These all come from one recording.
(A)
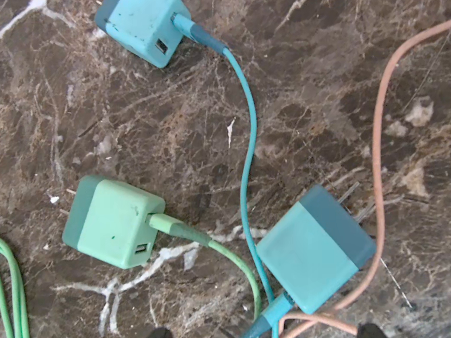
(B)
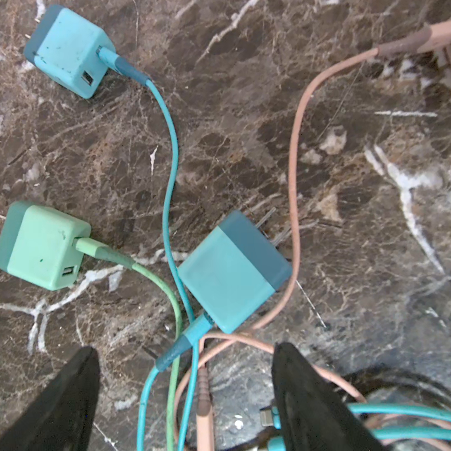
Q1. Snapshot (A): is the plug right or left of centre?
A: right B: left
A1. B: left

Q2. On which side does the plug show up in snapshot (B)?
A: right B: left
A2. B: left

